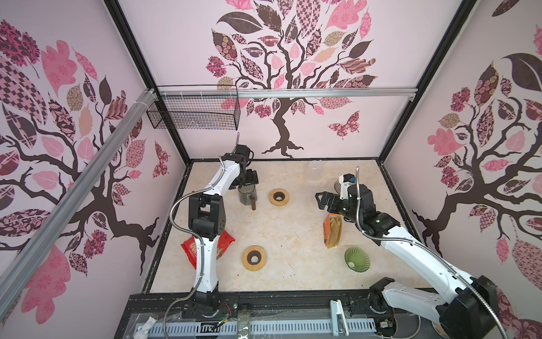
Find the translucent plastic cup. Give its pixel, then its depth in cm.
(315, 169), 115.3 cm
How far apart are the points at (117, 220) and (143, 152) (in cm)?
29.2
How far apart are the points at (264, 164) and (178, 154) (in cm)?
49.5
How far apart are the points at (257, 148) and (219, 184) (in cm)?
63.6
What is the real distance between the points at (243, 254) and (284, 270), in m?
0.184
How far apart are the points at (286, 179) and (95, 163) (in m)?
0.799
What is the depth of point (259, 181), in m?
1.133
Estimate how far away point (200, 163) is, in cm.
125.6
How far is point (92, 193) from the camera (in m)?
0.622
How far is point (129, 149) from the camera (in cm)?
78.2
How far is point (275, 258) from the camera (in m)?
0.865
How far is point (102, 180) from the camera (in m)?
0.662
